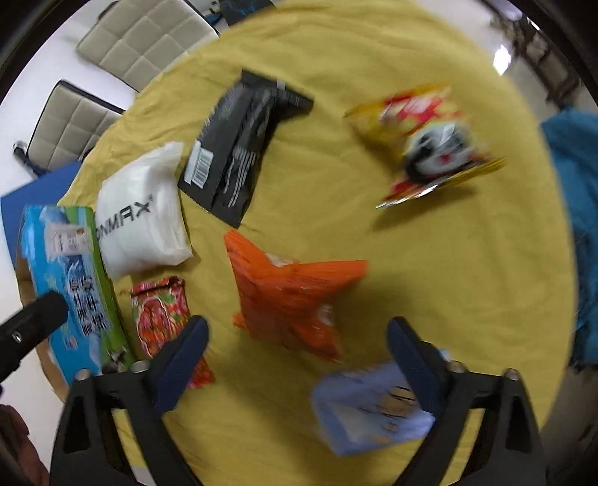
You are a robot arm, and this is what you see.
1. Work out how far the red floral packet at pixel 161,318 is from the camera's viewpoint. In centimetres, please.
16.4 centimetres
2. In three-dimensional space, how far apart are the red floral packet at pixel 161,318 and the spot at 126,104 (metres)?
0.251 metres
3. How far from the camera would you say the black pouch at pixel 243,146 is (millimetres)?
136 millimetres
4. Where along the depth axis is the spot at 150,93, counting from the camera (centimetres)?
16.2 centimetres
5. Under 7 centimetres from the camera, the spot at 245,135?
no
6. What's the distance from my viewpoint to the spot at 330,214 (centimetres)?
12.8 centimetres
